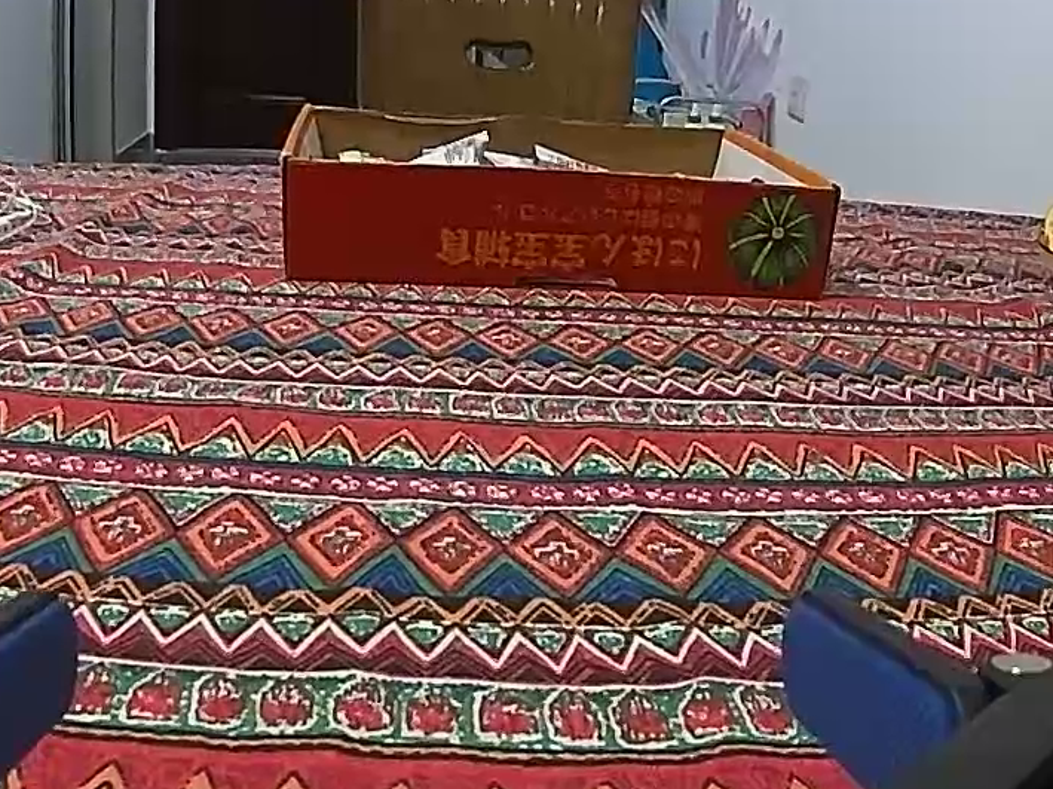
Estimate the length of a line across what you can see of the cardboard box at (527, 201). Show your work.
Actual span ≈ 32.4 cm
Edges: (283, 192), (835, 213)
Apparent span = √((835 − 283)² + (213 − 192)²) = 552 px
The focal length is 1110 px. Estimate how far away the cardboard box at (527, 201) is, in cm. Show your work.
Distance = focal length × actual span / apparent span = 1110 × 32.4 / 552 = 65.2 cm
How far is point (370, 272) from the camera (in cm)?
63.1
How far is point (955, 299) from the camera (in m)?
0.67
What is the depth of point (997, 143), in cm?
138.6
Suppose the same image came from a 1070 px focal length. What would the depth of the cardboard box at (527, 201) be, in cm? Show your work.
Distance = focal length × actual span / apparent span = 1070 × 32.4 / 552 = 62.8 cm
